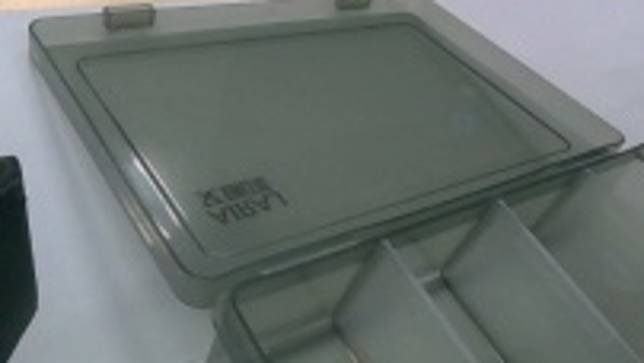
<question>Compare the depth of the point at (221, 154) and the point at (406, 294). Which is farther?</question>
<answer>The point at (221, 154).</answer>
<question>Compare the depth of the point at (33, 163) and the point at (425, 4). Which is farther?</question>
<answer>The point at (425, 4).</answer>
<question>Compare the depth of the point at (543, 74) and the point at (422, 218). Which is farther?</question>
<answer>The point at (543, 74).</answer>
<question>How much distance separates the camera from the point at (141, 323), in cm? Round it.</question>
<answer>About 19 cm.</answer>
